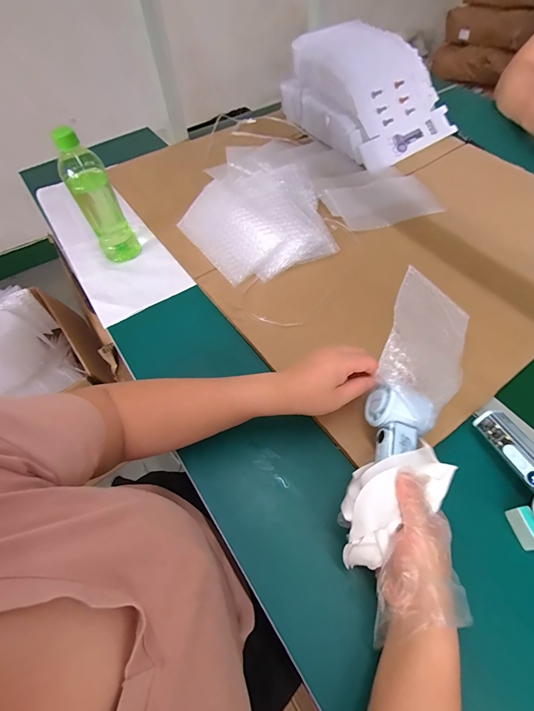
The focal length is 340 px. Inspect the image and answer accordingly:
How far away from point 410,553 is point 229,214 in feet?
1.822

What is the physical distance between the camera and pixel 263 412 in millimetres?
396

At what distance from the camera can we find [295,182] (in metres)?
0.649

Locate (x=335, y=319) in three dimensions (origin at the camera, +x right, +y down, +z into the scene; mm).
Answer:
(109, -56, 534)

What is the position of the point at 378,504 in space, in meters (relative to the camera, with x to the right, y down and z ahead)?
(0.106, 0.141, 0.318)

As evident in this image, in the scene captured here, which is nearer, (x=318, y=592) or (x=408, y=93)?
(x=318, y=592)

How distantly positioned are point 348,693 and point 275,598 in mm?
98

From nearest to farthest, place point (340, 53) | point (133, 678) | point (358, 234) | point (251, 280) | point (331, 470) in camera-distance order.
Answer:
point (133, 678)
point (331, 470)
point (251, 280)
point (358, 234)
point (340, 53)

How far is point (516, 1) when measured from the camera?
1498 millimetres

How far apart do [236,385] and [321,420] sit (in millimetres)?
125

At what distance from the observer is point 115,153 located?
0.838 metres

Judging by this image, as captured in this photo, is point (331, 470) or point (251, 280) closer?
point (331, 470)

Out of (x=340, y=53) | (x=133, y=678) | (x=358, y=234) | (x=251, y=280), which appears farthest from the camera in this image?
(x=340, y=53)

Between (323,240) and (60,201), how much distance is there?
0.589 metres

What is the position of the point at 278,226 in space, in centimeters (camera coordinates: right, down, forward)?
(2.0, -22.1, 58.7)

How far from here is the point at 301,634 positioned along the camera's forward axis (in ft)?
1.097

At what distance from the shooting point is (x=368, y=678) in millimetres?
303

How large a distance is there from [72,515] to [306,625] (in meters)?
0.267

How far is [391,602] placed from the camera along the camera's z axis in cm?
29.1

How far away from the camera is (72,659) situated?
0.604 feet

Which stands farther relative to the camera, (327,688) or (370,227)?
(370,227)

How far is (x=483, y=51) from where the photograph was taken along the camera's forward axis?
1661 mm

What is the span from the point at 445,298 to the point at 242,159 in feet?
1.696
